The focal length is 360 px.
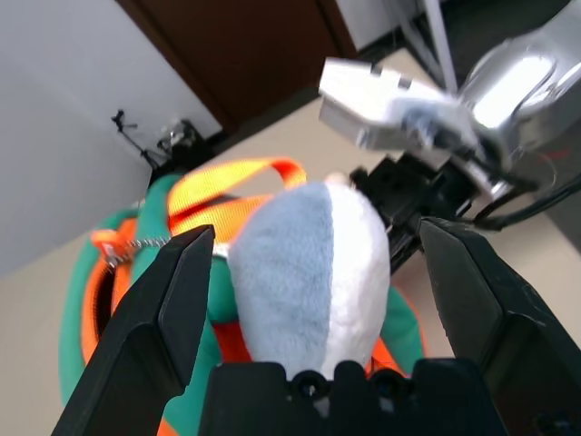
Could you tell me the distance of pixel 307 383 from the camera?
0.067 m

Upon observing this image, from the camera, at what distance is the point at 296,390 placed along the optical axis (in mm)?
64

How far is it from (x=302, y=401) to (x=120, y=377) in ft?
0.124

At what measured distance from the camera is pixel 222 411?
0.061 m

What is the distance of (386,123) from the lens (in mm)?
166

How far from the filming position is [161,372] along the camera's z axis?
0.278 ft

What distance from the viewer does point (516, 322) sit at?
74 mm

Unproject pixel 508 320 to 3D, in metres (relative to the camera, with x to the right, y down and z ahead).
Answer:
(0.045, 0.021, 0.074)

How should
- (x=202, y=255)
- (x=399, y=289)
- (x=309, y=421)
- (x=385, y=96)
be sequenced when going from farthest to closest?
1. (x=399, y=289)
2. (x=385, y=96)
3. (x=202, y=255)
4. (x=309, y=421)

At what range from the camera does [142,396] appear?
0.079m

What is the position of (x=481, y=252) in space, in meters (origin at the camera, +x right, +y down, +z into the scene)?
(0.049, 0.009, 0.092)

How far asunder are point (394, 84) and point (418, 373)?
0.139m

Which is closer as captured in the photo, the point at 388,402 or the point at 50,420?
the point at 388,402

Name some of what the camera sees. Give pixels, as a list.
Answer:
- orange strap [227, 187]

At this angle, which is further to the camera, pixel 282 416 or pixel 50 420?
pixel 50 420

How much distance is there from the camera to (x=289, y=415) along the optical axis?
0.060m

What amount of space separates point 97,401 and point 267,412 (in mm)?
31
